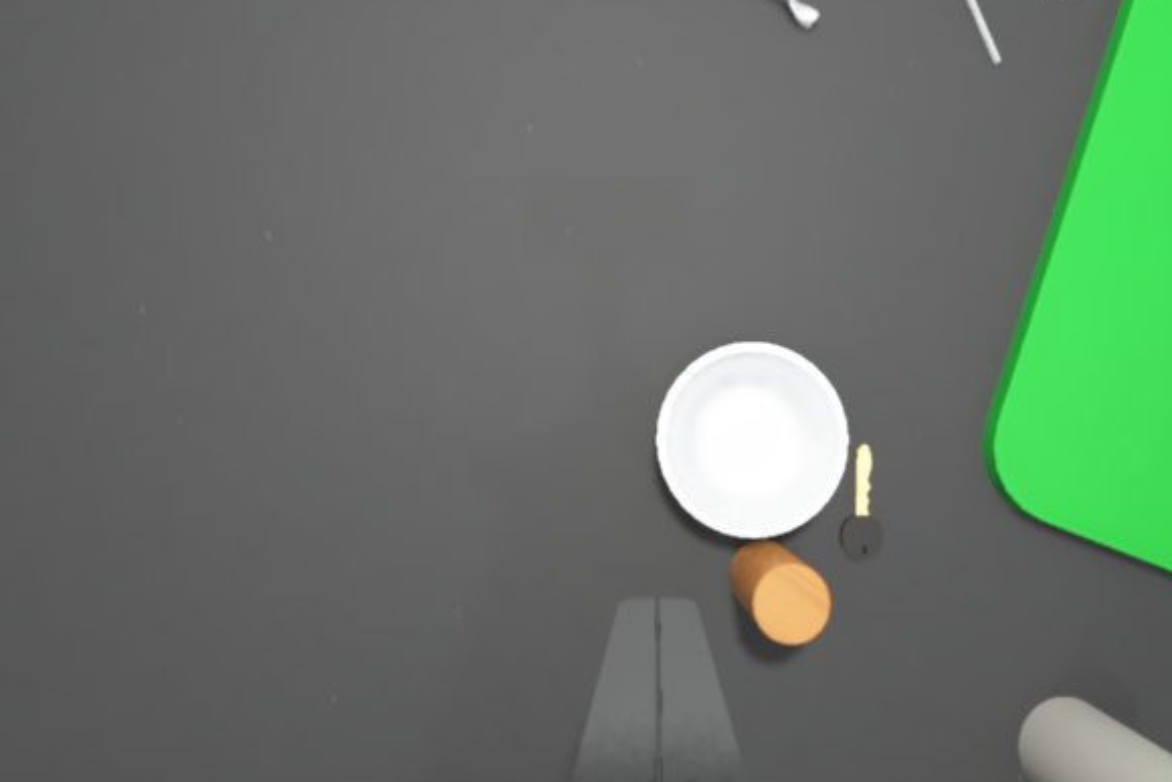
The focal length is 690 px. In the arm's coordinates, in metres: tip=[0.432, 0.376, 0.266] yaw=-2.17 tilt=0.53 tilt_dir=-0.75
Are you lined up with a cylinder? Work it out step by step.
Cylinder: pixel (778, 593)
Going straight down, the gripper lands at: (615, 475)
Gap right in the picture ≈ 0.061 m
Gap up in the picture ≈ -0.040 m
Picture right, in the arm's axes = (cos(yaw), sin(yaw)) = (cos(-2.17), sin(-2.17)) = (-0.564, -0.826)
Picture up, in the arm's axes = (-sin(yaw), cos(yaw)) = (0.826, -0.564)
Move = gap right × picture right + gap up × picture up = 0.061 × (-0.564, -0.826) + (-0.040) × (0.826, -0.564) = (-0.067, -0.028) m
Goal = tip + move = (0.432, 0.376) + (-0.067, -0.028) = (0.365, 0.348) m
Length of the move = √((-0.067)² + (-0.028)²) = 0.073 m
Lined up (within 0.02 m)? 0.073 ≥ 0.02, so no
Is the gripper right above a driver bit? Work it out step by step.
Driver bit: pixel (979, 19)
Going straight down, the gripper lands at: (615, 475)
Gap right in the picture ≈ 0.180 m
Gap up in the picture ≈ 0.222 m
Picture right, in the arm's axes = (cos(yaw), sin(yaw)) = (cos(-2.17), sin(-2.17)) = (-0.564, -0.826)
Picture up, in the arm's axes = (-sin(yaw), cos(yaw)) = (0.826, -0.564)
Move = gap right × picture right + gap up × picture up = 0.180 × (-0.564, -0.826) + 0.222 × (0.826, -0.564) = (0.082, -0.274) m
Goal = tip + move = (0.432, 0.376) + (0.082, -0.274) = (0.514, 0.102) m
Length of the move = √(0.082² + (-0.274)²) = 0.286 m
Lined up (within 0.02 m)? 0.286 ≥ 0.02, so no
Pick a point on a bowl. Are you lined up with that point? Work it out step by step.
Bowl: pixel (752, 439)
Going straight down, the gripper lands at: (615, 475)
Gap right in the picture ≈ 0.063 m
Gap up in the picture ≈ 0.016 m
Picture right, in the arm's axes = (cos(yaw), sin(yaw)) = (cos(-2.17), sin(-2.17)) = (-0.564, -0.826)
Picture up, in the arm's axes = (-sin(yaw), cos(yaw)) = (0.826, -0.564)
Move = gap right × picture right + gap up × picture up = 0.063 × (-0.564, -0.826) + 0.016 × (0.826, -0.564) = (-0.022, -0.061) m
Goal = tip + move = (0.432, 0.376) + (-0.022, -0.061) = (0.410, 0.315) m
Length of the move = √((-0.022)² + (-0.061)²) = 0.065 m
Lined up (within 0.02 m)? 0.065 ≥ 0.02, so no
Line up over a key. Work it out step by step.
Key: pixel (861, 520)
Going straight down, the gripper lands at: (615, 475)
Gap right in the picture ≈ 0.113 m
Gap up in the picture ≈ -0.021 m
Picture right, in the arm's axes = (cos(yaw), sin(yaw)) = (cos(-2.17), sin(-2.17)) = (-0.564, -0.826)
Picture up, in the arm's axes = (-sin(yaw), cos(yaw)) = (0.826, -0.564)
Move = gap right × picture right + gap up × picture up = 0.113 × (-0.564, -0.826) + (-0.021) × (0.826, -0.564) = (-0.081, -0.081) m
Goal = tip + move = (0.432, 0.376) + (-0.081, -0.081) = (0.351, 0.295) m
Length of the move = √((-0.081)² + (-0.081)²) = 0.115 m
Lined up already (within 0.02 m)? 0.115 ≥ 0.02, so no
